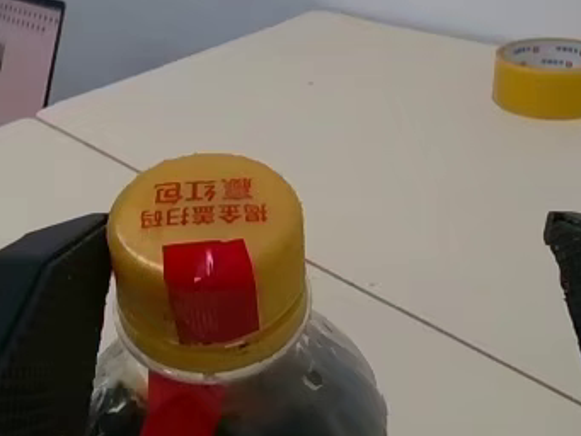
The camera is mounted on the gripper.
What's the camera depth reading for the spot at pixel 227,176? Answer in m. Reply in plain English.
Depth: 0.099 metres.

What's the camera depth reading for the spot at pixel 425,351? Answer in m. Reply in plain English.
Depth: 0.320 metres.

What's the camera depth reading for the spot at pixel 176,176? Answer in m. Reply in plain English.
Depth: 0.099 metres.

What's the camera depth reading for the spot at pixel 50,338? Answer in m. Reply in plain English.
Depth: 0.074 metres.

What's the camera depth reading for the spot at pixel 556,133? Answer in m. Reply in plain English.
Depth: 0.508 metres.

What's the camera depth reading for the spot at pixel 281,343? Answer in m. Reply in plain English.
Depth: 0.105 metres.

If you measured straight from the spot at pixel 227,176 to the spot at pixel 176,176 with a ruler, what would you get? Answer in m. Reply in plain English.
About 0.008 metres apart.

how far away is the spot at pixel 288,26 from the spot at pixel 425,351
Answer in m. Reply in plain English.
Straight line: 0.568 metres.

